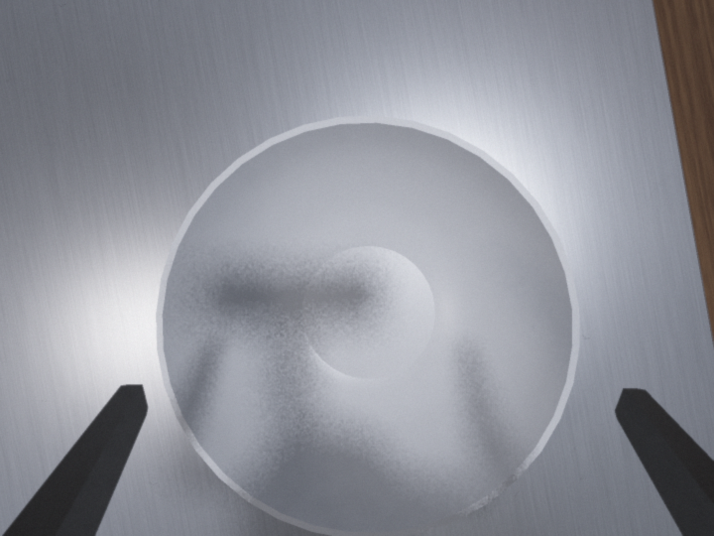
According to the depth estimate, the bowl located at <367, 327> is 284 millimetres from the camera.
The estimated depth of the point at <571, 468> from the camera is 284 millimetres.
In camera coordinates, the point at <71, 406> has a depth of 300 millimetres.
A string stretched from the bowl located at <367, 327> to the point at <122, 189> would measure 163 millimetres.
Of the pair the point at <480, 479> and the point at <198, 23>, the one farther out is the point at <198, 23>.
